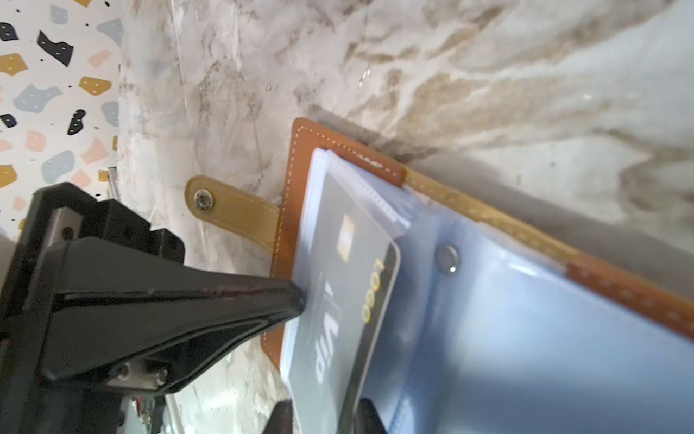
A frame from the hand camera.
Tell me the distance from the viewpoint to the spot at (29, 102). Answer in metres.

0.487 meters

Depth estimate for the spot at (459, 243), please. Answer in metres.

0.084 meters

How much distance separates the camera from the spot at (17, 399) in metres?

0.102 meters

Please tell me the depth of the spot at (636, 47) as seen from the camera. Answer in metres.

0.066 meters

Estimate the distance between the camera and the spot at (334, 130). Answer in metres.

0.129 meters

How far away does the spot at (509, 43) sit from the point where this was shot in metres?

0.082 meters

From the camera's point of view, is the spot at (486, 325) more than 0.1 meters away?

No

